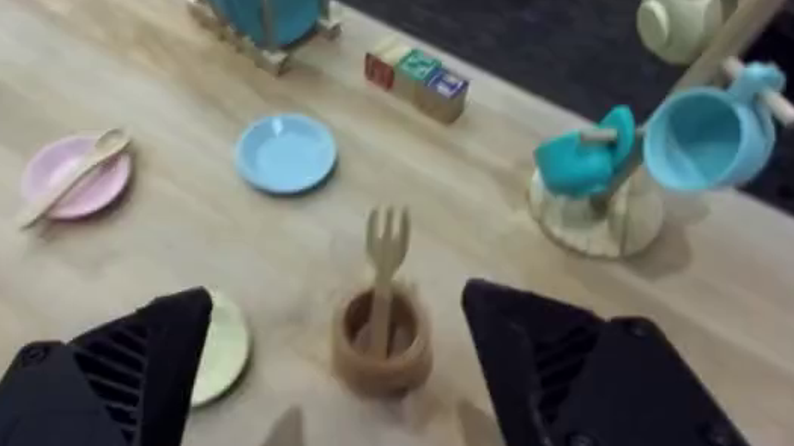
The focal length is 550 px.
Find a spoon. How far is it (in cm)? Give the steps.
Location: (112, 141)
Endpoints: (22, 227), (123, 132)
Apparent span = √((123 − 22)² + (227 − 132)²) = 139 px
True span ≈ 10.5 cm
Depth = focal length × true span ÷ apparent span = 550 × 10.5 ÷ 139 = 41.5 cm
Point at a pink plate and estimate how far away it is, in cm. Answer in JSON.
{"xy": [103, 185], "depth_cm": 42.8}
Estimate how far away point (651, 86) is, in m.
1.666
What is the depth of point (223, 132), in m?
0.463
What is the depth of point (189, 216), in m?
0.422
